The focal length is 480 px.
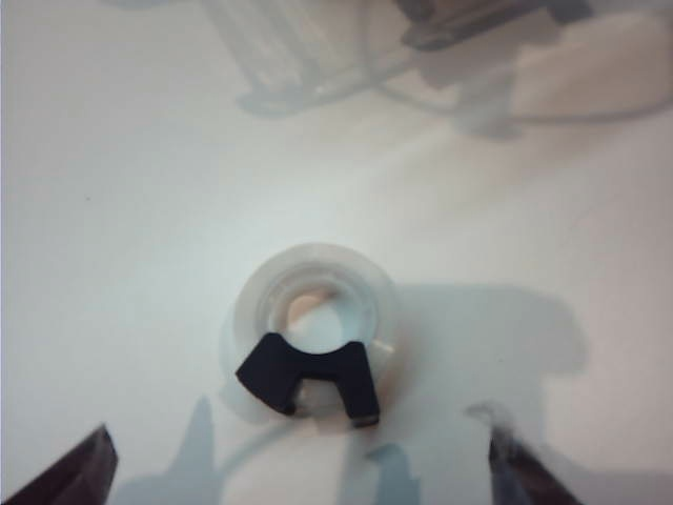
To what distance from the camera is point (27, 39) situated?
0.21 meters

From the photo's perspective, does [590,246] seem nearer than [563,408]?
No

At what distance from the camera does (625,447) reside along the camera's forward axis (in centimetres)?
13.4

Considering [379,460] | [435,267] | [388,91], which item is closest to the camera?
[379,460]

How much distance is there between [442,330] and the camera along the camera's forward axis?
0.15 m

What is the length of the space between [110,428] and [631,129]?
205 millimetres

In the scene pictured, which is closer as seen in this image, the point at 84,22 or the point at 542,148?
the point at 542,148

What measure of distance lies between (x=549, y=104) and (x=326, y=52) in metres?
0.09

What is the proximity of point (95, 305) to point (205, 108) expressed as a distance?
0.284 ft

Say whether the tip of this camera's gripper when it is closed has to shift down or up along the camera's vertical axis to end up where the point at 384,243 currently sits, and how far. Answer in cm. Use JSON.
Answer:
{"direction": "up", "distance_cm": 4.1}

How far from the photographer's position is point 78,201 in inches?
6.92

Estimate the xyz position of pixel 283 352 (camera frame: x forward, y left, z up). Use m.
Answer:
(0.135, 0.018, -0.028)

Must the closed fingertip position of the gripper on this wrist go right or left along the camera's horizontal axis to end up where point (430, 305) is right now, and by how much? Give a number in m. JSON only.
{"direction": "right", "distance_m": 0.037}

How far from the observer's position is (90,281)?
0.16m

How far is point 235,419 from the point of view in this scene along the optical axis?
0.14 metres

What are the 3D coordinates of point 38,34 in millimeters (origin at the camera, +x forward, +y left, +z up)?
(214, 138, 99)

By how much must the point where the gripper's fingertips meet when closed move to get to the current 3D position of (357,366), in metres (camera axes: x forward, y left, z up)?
(0.038, -0.012, 0.007)

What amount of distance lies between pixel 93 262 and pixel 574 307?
0.526 feet

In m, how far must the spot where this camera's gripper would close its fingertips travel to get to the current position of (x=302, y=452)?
0.05

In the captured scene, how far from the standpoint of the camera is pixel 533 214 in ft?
0.55

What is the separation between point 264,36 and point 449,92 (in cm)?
8.4

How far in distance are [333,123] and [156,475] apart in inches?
5.26

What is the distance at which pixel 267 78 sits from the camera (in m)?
0.20

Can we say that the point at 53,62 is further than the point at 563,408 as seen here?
Yes

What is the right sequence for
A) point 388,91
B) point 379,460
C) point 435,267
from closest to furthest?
point 379,460 → point 435,267 → point 388,91

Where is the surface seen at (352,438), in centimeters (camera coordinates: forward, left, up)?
(13.8, -0.2, -5.3)

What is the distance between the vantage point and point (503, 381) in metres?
0.14
